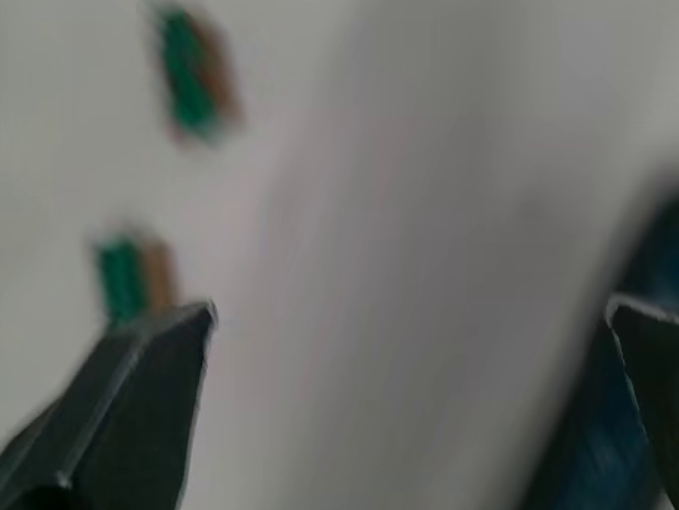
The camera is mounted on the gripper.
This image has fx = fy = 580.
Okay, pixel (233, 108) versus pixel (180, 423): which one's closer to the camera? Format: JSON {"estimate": "pixel (180, 423)"}
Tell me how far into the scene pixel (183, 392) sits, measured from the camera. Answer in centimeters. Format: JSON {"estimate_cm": 8.5}
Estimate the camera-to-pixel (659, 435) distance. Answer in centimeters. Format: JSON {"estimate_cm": 8.2}
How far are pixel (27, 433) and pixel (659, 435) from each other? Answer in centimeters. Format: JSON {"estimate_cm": 8.4}
